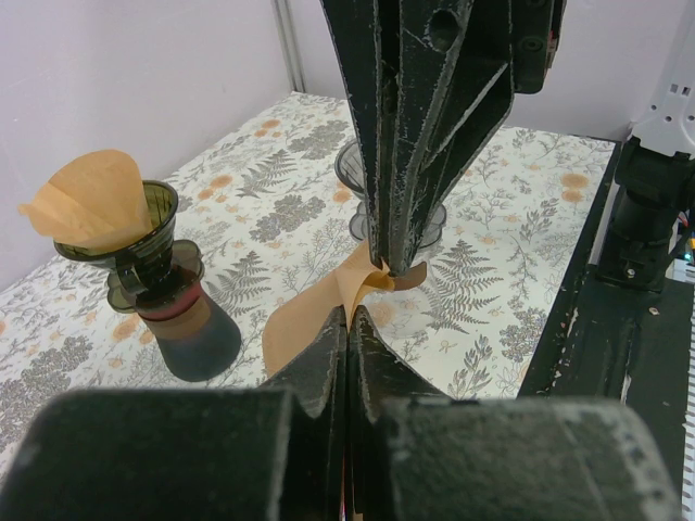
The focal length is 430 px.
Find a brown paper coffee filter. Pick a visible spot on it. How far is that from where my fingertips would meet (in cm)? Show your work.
Where the fingertips would meet: pixel (348, 318), depth: about 14.9 cm
Brown paper coffee filter: pixel (90, 206), depth: about 33.5 cm
Forward = object depth - fingertip depth = 33.5 - 14.9 = 18.6 cm
Right of the fingertips: about -20.7 cm
Down from the fingertips: about -6.3 cm
Straight-line distance = sqrt(forward^2 + right^2 + down^2) = sqrt(18.6^2 + (-20.7)^2 + (-6.3)^2) = 28.5 cm
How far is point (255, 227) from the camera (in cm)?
66.7
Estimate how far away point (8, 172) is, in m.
0.605
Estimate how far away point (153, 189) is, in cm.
39.2
